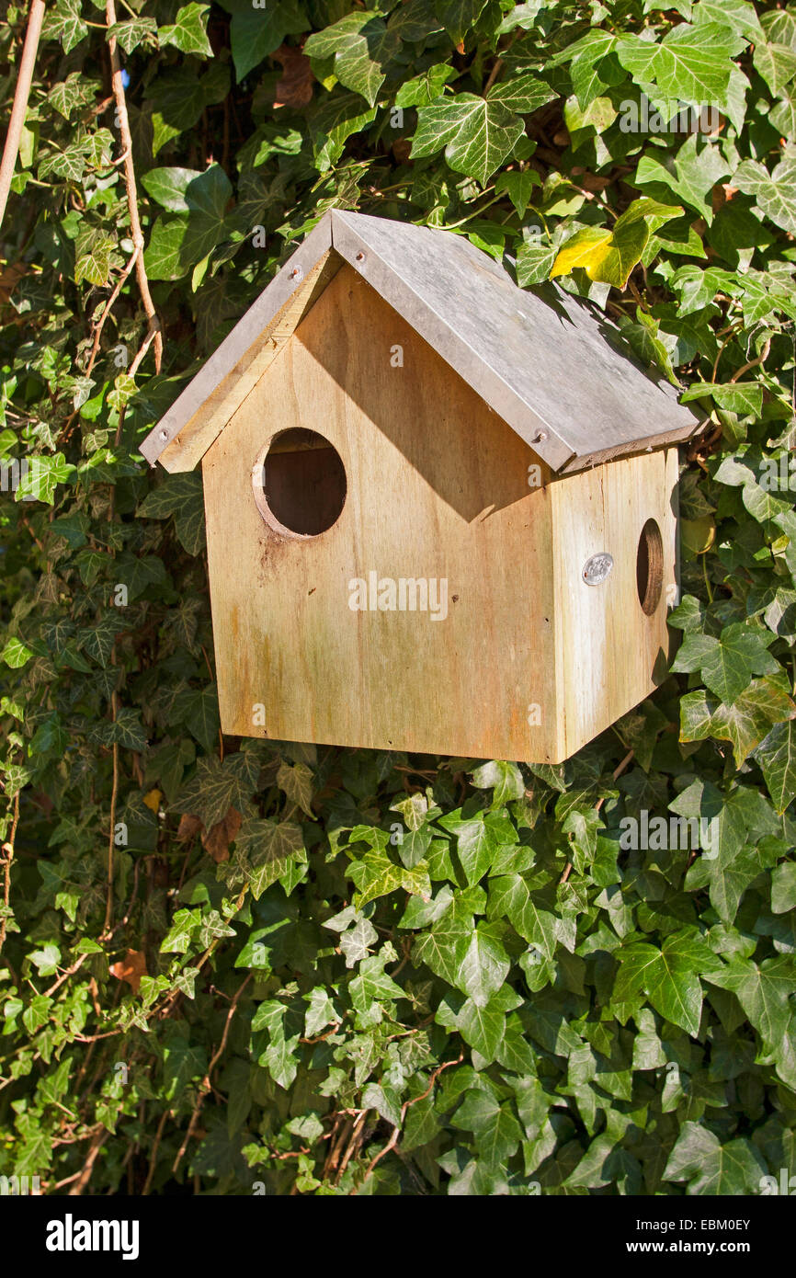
In the actual world, the birdhouse at (428, 502) is how far from the round entrance hole at (299, 484) (mm)? No need to be exact. Answer in a sentence.
From the birdhouse at (428, 502) to the round entrance hole at (299, 484) it is 150 mm.

How far does the camera sit from the birdhouse (mm)? No need to be exact. Answer in a sentence.
Measured from the camera, the birdhouse is 429 mm away.

Which of the two, point (506, 543) or point (65, 313), is further from the camera? Answer in a sentence.
In terms of distance to the camera, between point (506, 543) and point (65, 313) the larger belongs to point (65, 313).

Range to the round entrance hole at (299, 484) (mm)? No need to be exact. Answer in a sentence.
The distance from the camera to the round entrance hole at (299, 484) is 567 mm.

